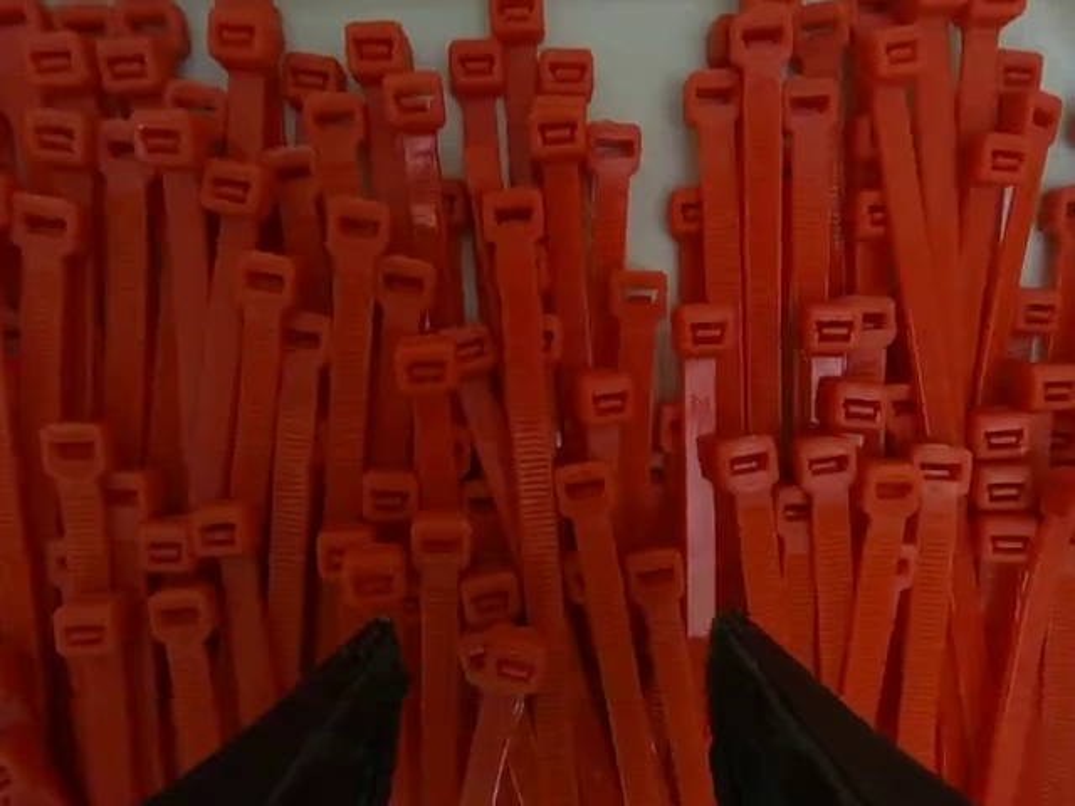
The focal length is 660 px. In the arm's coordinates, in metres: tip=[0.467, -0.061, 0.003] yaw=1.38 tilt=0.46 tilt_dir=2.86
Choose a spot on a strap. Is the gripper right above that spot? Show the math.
Strap: pixel (583, 486)
Spot straight below the gripper: (551, 622)
Gap right in the image ~ 0.005 m
Gap up in the image ~ 0.021 m
Image right, in the arm's axes = (cos(yaw), sin(yaw)) = (cos(1.38), sin(1.38)) = (0.190, 0.982)
Image up, in the arm's axes = (-sin(yaw), cos(yaw)) = (-0.982, 0.190)
Move = gap right * image right + gap up * image up = 0.005 * (0.190, 0.982) + 0.021 * (-0.982, 0.190) = (-0.020, 0.009) m
New position = tip + move = (0.467, -0.061) + (-0.020, 0.009) = (0.447, -0.052) m
Distance to move = sqrt((-0.020)**2 + 0.009**2) = 0.022 m
Lined up (within 0.02 m)? 0.022 >= 0.02, so no
